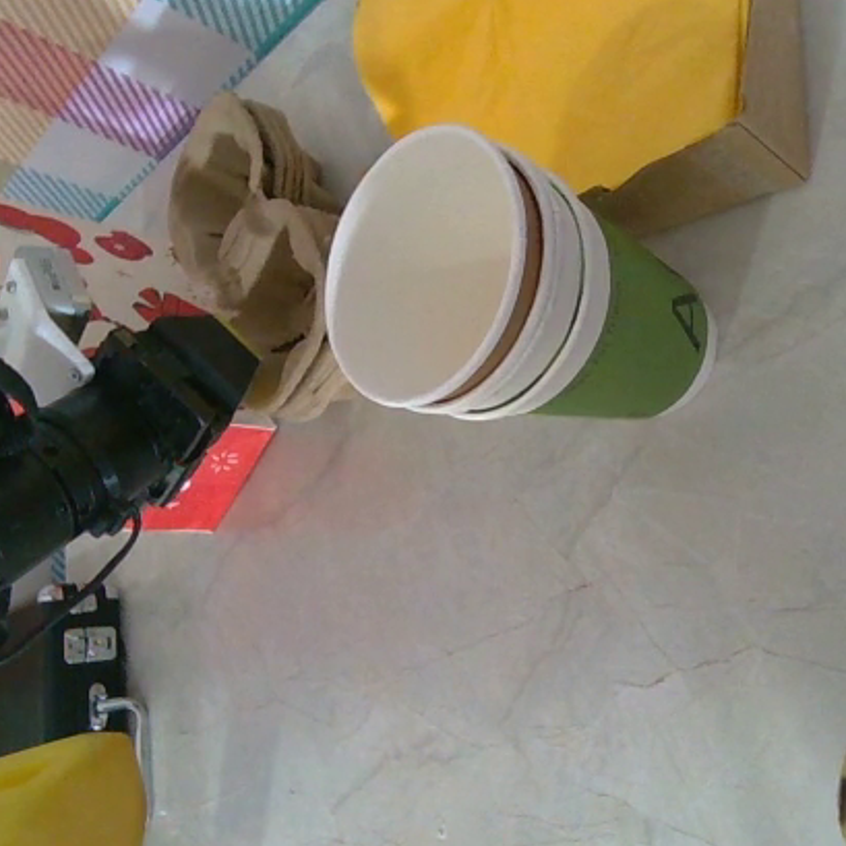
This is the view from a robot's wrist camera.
[INFO] wrist-cam fingertip alignment to the yellow-topped box at 549,52: Right 29 millimeters; up 80 millimeters.
[INFO] remaining stroke from fingertips to the yellow-topped box at 549,52: 341 millimeters.
